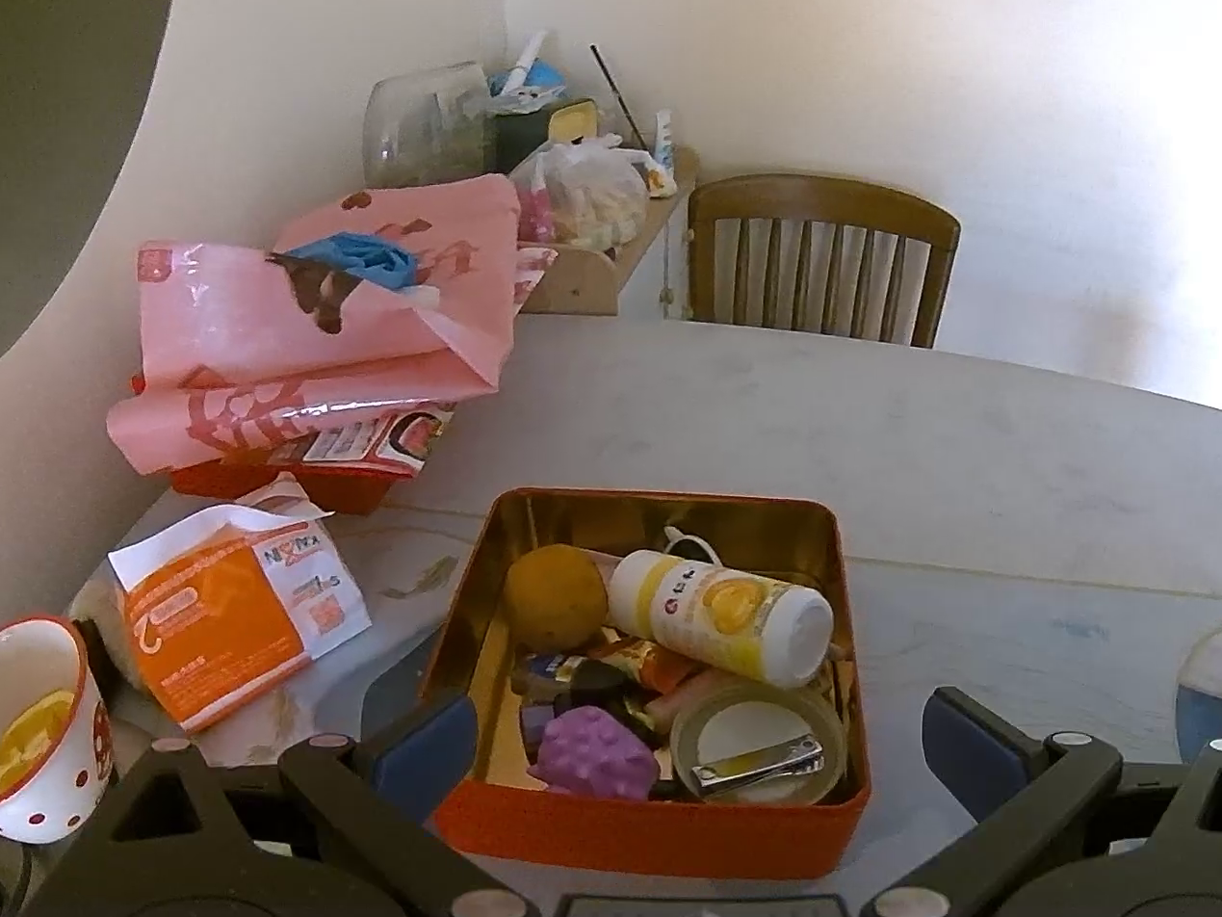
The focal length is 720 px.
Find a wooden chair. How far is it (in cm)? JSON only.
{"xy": [831, 196], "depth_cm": 109.1}
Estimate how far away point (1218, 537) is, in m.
0.463
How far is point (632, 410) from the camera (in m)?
0.562
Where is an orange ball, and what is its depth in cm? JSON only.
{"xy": [556, 597], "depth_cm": 33.6}
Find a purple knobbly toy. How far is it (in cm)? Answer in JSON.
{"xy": [599, 754], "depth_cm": 27.0}
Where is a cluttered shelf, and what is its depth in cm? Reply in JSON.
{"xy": [594, 268], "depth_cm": 67.5}
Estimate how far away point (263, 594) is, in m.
0.312
